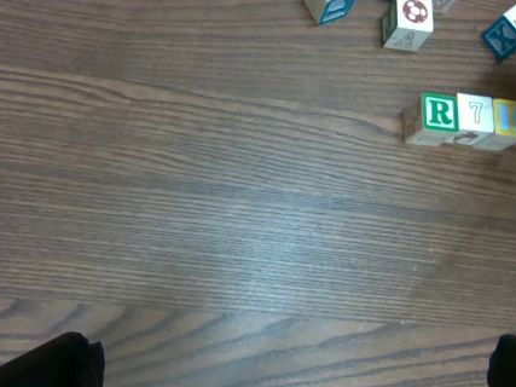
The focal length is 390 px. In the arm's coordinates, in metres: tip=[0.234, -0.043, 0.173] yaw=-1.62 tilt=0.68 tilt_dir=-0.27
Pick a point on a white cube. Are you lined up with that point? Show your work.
White cube: at (407, 18)
Where the gripper would land if it went straight down: (231, 319)
Gap right in the image ≈ 0.126 m
Gap up in the image ≈ 0.229 m
Image right, in the arm's axes = (cos(yaw), sin(yaw)) = (cos(-1.62), sin(-1.62)) = (-0.049, -0.999)
Image up, in the arm's axes = (-sin(yaw), cos(yaw)) = (0.999, -0.049)
Move = gap right · image right + gap up · image up = 0.126 · (-0.049, -0.999) + 0.229 · (0.999, -0.049) = (0.223, -0.137) m
New position = tip + move = (0.234, -0.043) + (0.223, -0.137) = (0.457, -0.180) m
Distance to move = √(0.223² + (-0.137)²) = 0.262 m
Lined up (within 0.02 m)? 0.262 ≥ 0.02, so no
